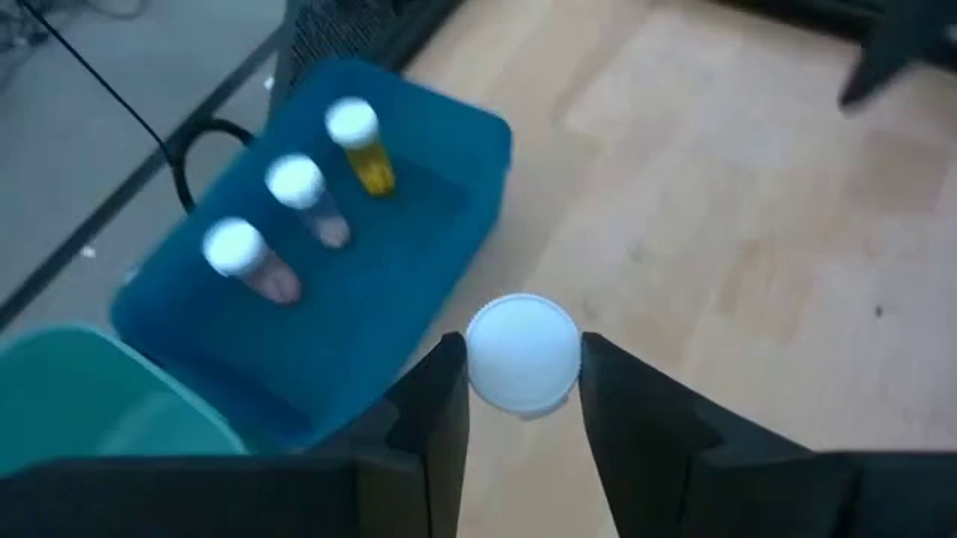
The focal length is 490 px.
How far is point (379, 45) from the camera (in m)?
0.344
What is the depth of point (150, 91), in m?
1.553
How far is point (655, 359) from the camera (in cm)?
25.6
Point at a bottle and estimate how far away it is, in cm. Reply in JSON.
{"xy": [293, 177], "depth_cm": 24.3}
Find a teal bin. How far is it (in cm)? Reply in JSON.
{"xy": [91, 402], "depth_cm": 24.1}
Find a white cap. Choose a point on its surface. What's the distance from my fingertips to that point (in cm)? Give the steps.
Where the fingertips would meet: pixel (527, 358), depth ~ 11.0 cm
White cap: pixel (524, 338), depth ~ 10.5 cm
Forward = object depth - fingertip depth = 10.5 - 11.0 = -0.5 cm
Right of the fingertips ~ -0.1 cm
Down from the fingertips ~ -0.5 cm
Distance = sqrt(forward**2 + right**2 + down**2) = sqrt((-0.5)**2 + (-0.1)**2 + (-0.5)**2) = 0.7 cm
